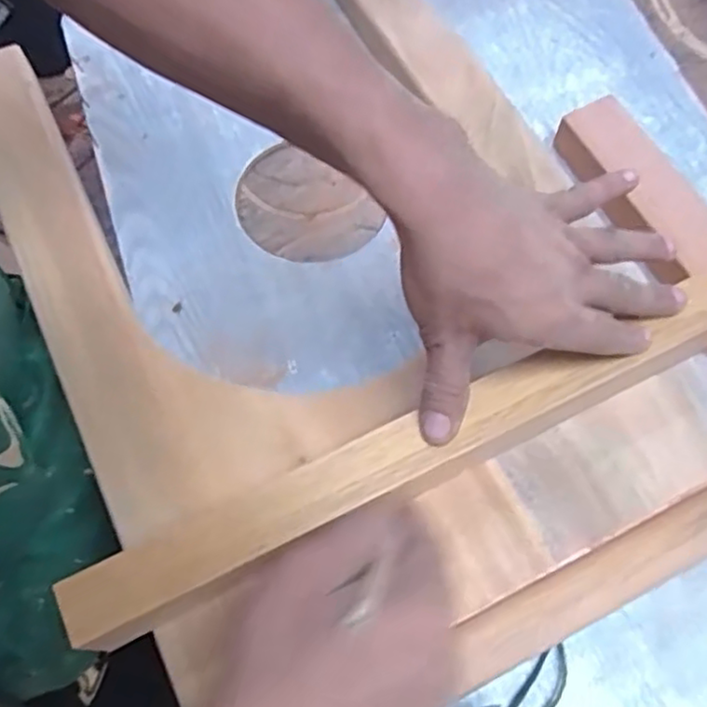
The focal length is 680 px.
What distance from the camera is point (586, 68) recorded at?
58.2cm

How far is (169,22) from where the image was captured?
28.4cm

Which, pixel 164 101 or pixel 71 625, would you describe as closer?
pixel 71 625

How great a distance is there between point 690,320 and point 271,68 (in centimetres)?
26.9

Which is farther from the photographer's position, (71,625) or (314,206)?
(314,206)

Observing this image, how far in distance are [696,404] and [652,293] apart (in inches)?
3.60

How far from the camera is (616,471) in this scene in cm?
39.4

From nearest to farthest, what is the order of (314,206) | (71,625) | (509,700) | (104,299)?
1. (71,625)
2. (509,700)
3. (104,299)
4. (314,206)

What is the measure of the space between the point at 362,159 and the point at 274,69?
0.165 feet

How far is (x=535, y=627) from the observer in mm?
364

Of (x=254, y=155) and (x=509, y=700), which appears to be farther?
(x=254, y=155)

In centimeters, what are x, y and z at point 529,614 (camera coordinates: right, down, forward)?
(9.8, 14.6, 36.5)

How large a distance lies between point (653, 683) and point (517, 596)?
0.10 metres

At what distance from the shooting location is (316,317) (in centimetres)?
48.4

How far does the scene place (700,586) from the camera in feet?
1.30

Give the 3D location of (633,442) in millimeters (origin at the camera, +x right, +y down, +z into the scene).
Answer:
(169, 55, 399)

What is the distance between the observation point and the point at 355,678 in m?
0.24

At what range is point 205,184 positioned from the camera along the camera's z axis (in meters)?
0.53

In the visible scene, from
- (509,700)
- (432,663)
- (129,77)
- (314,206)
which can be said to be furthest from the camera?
(129,77)

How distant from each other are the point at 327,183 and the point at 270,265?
0.09 m

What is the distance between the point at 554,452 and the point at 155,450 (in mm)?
239

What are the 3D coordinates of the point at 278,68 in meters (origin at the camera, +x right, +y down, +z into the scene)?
(-0.030, -0.114, 0.281)

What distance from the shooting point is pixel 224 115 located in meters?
0.56
